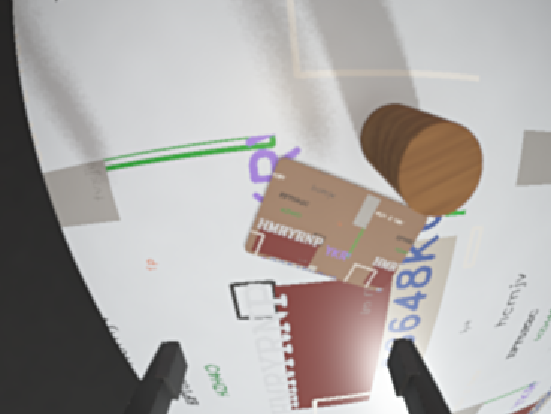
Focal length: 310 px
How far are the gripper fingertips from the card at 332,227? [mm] 67 millimeters.
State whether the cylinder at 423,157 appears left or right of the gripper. Right.
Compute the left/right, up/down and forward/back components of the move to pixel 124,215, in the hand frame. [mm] Left 86 millimeters, up 49 millimeters, forward 46 millimeters.
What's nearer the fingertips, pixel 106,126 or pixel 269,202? Pixel 269,202.
